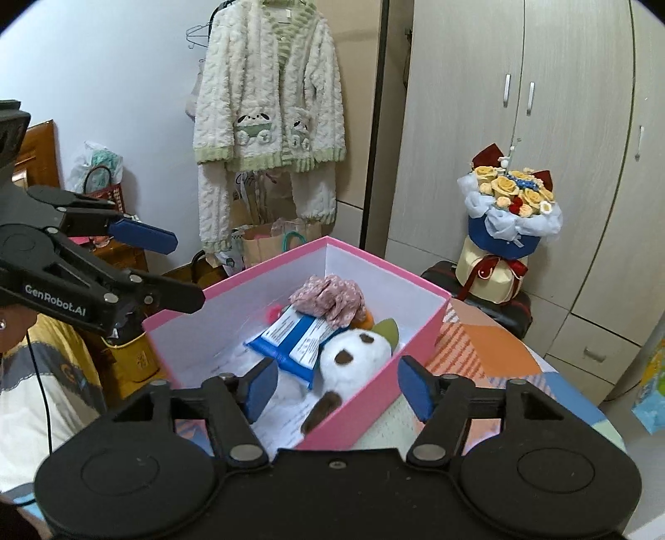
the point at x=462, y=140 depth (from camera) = 79 cm
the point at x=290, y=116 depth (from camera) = 93 cm
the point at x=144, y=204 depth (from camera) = 127 cm
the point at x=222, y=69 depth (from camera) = 70 cm
